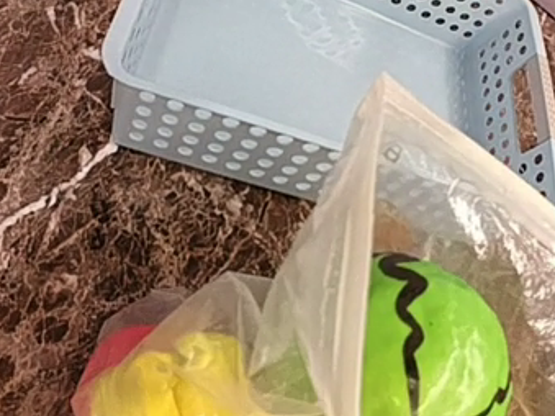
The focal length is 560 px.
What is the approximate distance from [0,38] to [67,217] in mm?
132

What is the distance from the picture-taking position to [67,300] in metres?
0.289

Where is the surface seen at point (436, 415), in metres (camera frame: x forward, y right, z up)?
(0.140, 0.042, -0.056)

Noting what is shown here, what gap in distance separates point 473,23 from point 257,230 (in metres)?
0.269

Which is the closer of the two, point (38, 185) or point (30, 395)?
point (30, 395)

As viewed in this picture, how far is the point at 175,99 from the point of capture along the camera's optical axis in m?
0.264

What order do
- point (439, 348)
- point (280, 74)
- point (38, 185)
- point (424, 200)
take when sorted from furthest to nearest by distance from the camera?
point (280, 74), point (38, 185), point (424, 200), point (439, 348)

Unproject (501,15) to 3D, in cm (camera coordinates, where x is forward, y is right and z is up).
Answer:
(43.0, 18.8, 16.3)

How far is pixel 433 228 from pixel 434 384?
57 millimetres

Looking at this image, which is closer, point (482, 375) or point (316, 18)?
point (482, 375)

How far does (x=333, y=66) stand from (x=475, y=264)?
26.2 centimetres

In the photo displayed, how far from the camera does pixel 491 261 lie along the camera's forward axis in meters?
0.181

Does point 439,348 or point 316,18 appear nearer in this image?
point 439,348

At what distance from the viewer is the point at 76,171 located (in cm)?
31.7

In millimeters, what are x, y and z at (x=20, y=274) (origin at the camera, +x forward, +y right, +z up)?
(284, -140, -36)

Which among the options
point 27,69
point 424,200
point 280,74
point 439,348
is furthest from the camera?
point 280,74

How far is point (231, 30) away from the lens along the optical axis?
390 mm

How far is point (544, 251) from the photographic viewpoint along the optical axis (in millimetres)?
174

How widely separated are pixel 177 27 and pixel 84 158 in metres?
0.118

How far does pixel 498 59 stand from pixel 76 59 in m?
0.327

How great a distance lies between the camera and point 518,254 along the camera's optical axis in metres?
0.177

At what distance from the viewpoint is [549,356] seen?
0.599 feet

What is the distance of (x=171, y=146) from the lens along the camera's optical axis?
1.037 feet
